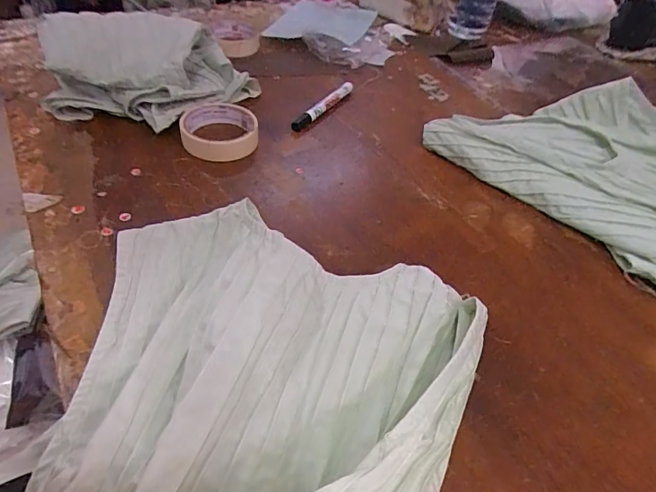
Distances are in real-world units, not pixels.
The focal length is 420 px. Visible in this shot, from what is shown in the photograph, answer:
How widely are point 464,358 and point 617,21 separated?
0.802 metres

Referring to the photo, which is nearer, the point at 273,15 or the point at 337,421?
the point at 337,421

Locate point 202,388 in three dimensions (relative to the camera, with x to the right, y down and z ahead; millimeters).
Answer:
(-78, 88, 258)

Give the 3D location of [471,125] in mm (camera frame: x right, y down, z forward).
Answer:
(181, -153, 528)

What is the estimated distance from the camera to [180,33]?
20.45 inches

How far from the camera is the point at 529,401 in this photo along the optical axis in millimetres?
320

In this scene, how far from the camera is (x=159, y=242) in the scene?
0.369m

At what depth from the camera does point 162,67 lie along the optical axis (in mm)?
500

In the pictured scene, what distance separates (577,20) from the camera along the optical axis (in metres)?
0.852

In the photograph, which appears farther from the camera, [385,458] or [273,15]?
[273,15]

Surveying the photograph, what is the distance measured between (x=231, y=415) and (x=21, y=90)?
1.712ft

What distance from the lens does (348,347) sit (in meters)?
0.315

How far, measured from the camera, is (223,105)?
0.538m

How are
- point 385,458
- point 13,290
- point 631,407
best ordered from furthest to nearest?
point 13,290, point 631,407, point 385,458

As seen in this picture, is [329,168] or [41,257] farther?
[329,168]

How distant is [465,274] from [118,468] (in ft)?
1.039

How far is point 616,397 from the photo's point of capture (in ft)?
1.087

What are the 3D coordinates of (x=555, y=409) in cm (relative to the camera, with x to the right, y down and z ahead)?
(17.3, 12.5, 31.9)

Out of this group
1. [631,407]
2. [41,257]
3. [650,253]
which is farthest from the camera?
[650,253]

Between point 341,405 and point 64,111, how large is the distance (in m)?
0.470

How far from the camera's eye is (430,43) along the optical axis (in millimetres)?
752

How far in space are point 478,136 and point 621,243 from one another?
0.195 metres
